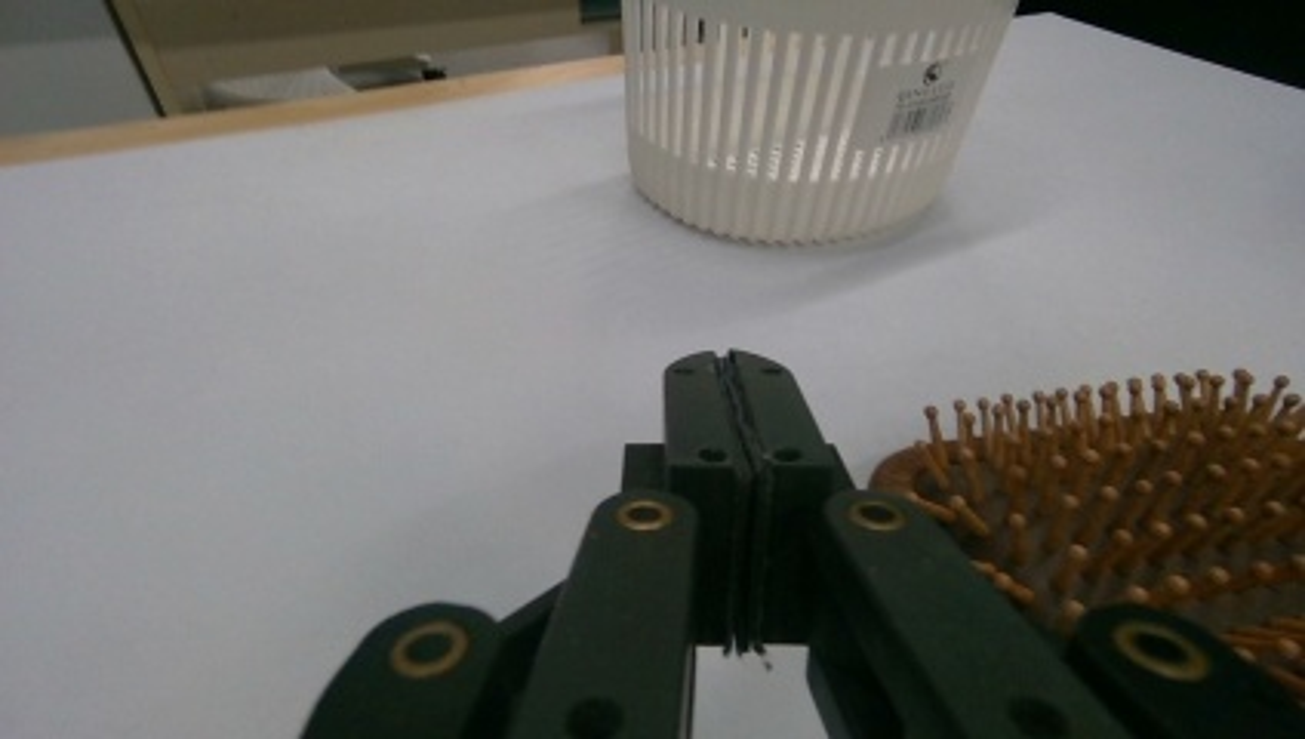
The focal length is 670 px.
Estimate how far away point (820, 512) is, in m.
0.07
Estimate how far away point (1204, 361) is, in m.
0.23
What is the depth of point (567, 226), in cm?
28.0
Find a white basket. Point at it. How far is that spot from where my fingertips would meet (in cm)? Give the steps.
Where the fingertips would meet: pixel (711, 413), depth ≈ 11.4 cm
White basket: pixel (798, 100), depth ≈ 22.5 cm
Ahead = object depth - fingertip depth = 22.5 - 11.4 = 11.1 cm
Right of the fingertips ≈ 3.9 cm
Down from the fingertips ≈ -9.8 cm
Distance = √(ahead² + right² + down²) = √(11.1² + 3.9² + (-9.8)²) = 15.3 cm
